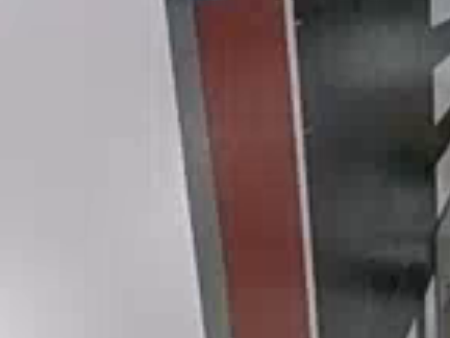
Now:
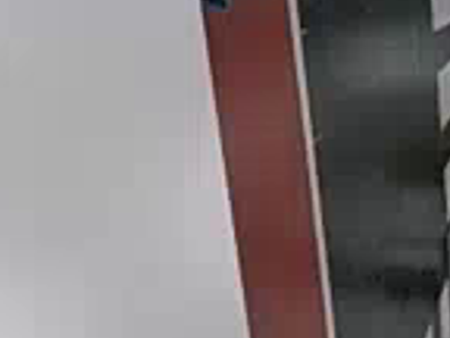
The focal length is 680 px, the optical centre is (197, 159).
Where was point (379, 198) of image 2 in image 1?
[368, 193]
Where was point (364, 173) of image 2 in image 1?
[353, 167]
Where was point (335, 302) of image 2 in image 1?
[319, 297]
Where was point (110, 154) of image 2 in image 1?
[52, 146]
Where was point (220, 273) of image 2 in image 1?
[173, 271]
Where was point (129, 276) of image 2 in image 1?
[69, 273]
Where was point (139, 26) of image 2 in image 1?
[90, 12]
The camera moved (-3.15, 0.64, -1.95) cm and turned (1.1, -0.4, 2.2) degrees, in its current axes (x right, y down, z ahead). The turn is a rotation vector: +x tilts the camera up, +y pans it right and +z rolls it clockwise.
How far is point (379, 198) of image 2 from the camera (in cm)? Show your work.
Match in image 1: (368, 193)
Lens distortion: small
Without the rotation = (368, 193) rotated by (-1.1, 0.4, -2.2) degrees = (375, 199)
Parallax in x = 375 − 379 = -4 px, too small to triangulate
Depth by eye ≈ 423.3 cm
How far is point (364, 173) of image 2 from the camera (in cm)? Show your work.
Match in image 1: (353, 167)
Lens distortion: small
Without the rotation = (353, 167) rotated by (-1.1, 0.4, -2.2) degrees = (358, 174)
Parallax in x = 358 − 364 = -6 px, too small to triangulate
Depth by eye ≈ 393.1 cm
